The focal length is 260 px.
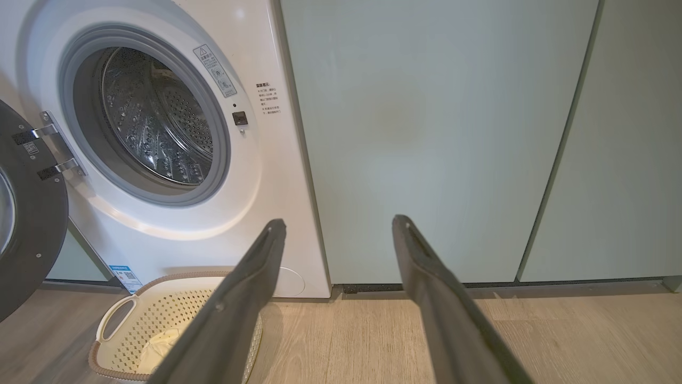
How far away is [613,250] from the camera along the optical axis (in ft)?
1.682

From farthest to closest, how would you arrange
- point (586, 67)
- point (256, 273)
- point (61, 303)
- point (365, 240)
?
1. point (61, 303)
2. point (365, 240)
3. point (586, 67)
4. point (256, 273)

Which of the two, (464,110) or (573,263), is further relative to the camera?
(573,263)

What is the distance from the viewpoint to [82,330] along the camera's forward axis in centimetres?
69.9

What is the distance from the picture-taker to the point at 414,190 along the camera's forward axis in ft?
1.565

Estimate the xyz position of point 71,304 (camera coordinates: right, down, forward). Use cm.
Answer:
(-84.9, 35.7, 79.1)

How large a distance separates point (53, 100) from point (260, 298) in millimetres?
671

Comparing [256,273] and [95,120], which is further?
[95,120]

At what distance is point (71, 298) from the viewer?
2.674 ft

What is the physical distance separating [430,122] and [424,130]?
1.6 centimetres

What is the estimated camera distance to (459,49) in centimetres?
35.5

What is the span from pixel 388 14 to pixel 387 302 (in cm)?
61.7

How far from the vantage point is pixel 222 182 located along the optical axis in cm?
52.9

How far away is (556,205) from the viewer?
47.0 cm

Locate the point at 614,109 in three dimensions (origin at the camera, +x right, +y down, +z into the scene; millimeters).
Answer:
(422, -127, 375)

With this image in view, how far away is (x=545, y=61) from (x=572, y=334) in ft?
1.886

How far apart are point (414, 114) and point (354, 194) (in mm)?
176

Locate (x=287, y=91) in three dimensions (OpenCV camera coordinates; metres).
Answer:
(-0.077, -0.155, 0.403)

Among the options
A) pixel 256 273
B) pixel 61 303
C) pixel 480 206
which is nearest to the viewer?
pixel 256 273

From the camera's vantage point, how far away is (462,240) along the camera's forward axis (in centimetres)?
53.0

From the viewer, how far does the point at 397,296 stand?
2.233 ft

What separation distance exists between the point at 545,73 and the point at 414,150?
211 mm
